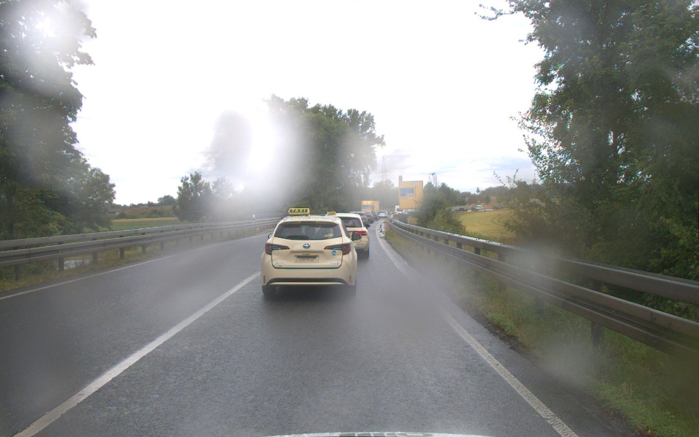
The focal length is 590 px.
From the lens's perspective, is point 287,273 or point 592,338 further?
point 287,273

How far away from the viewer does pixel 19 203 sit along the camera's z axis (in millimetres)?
20524

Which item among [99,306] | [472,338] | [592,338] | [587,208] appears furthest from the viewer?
[587,208]

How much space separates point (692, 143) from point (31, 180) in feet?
57.2

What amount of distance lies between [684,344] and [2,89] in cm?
1610

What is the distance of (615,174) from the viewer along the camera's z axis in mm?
12103

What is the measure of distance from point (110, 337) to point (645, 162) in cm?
774

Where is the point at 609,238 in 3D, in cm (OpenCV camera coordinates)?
(492, 43, 1134)

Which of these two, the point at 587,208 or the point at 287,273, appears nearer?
the point at 287,273

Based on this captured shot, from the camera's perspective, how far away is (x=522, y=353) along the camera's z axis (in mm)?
6577

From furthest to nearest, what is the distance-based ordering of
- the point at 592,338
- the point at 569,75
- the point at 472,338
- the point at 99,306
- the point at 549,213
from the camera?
the point at 569,75 > the point at 549,213 > the point at 99,306 > the point at 472,338 > the point at 592,338

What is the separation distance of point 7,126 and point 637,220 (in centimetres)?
1501

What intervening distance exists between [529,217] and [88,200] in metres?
48.8

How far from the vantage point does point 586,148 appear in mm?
12781

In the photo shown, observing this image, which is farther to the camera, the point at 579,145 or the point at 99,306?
the point at 579,145

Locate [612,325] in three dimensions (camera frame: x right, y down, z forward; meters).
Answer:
(2.48, 1.01, 5.66)

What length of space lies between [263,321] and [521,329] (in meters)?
3.54

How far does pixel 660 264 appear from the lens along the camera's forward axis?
910 cm

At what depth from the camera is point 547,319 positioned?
8030mm

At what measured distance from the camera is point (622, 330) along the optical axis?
18.4 feet

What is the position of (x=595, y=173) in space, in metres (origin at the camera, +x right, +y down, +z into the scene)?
(5.17, -0.85, 12.67)

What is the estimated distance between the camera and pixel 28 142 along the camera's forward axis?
1565 cm

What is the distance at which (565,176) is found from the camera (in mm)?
12495
